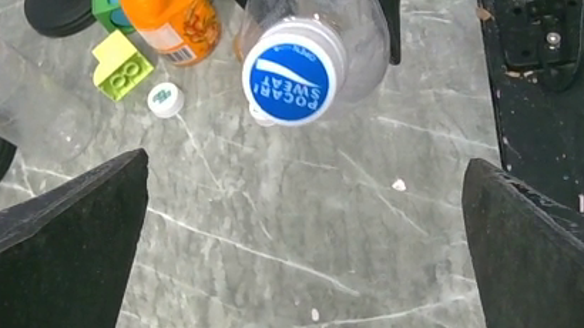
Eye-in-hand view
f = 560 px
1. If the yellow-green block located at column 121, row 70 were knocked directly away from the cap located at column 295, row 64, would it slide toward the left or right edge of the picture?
left
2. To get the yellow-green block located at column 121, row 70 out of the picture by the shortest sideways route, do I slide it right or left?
left
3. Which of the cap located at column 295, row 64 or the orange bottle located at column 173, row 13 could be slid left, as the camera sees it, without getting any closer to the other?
the orange bottle
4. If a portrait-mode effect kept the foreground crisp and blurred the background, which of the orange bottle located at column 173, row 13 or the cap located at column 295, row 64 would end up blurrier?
the orange bottle
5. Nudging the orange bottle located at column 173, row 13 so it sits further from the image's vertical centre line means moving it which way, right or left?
left
